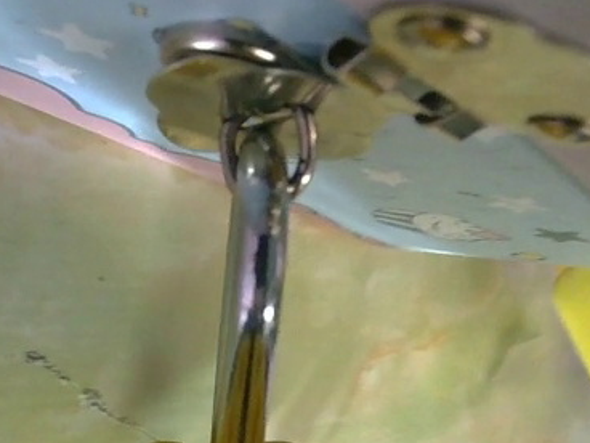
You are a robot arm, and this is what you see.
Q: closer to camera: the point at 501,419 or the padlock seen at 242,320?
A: The padlock seen at 242,320.
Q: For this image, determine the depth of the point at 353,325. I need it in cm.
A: 13.4 centimetres.
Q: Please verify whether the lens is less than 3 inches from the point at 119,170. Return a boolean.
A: False
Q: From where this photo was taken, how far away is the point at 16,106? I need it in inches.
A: 3.2 inches.
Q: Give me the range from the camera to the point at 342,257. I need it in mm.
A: 130 millimetres.
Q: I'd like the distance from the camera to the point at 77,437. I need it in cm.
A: 8.9 centimetres.
